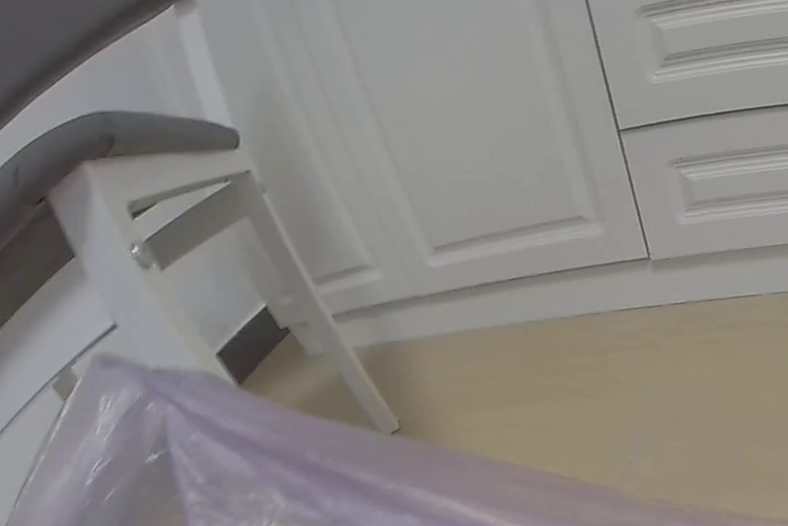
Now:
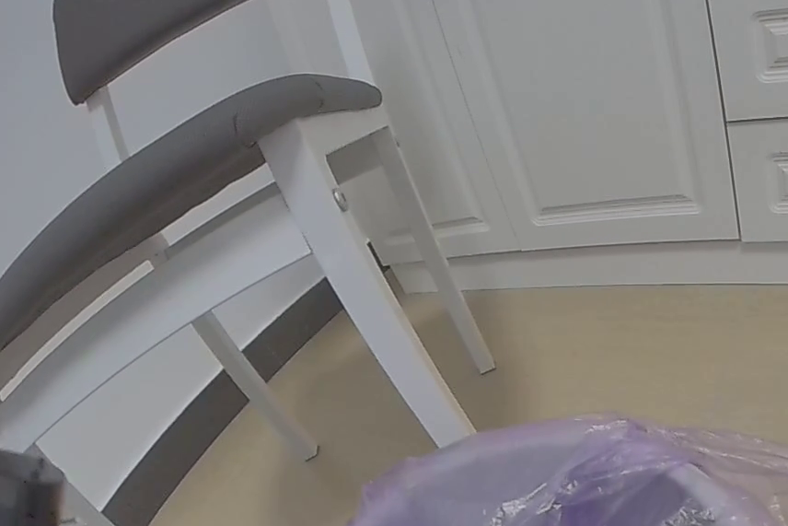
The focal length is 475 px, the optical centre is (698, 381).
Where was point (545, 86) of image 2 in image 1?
[424, 112]
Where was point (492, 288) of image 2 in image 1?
[393, 341]
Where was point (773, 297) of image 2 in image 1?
[693, 315]
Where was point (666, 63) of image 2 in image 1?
[549, 73]
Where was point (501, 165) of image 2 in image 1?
[386, 204]
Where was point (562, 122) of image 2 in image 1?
[446, 151]
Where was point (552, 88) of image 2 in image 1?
[431, 114]
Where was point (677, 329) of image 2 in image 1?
[592, 362]
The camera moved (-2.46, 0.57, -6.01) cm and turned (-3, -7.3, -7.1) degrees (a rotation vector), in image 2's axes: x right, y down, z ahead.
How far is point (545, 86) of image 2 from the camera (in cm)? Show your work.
Same point in image 1: (424, 112)
Lens distortion: too large to triangulate
Estimated depth ≈ 59.5 cm
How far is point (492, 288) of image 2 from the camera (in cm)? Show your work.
Same point in image 1: (393, 341)
Lens distortion: too large to triangulate
Estimated depth ≈ 90.8 cm
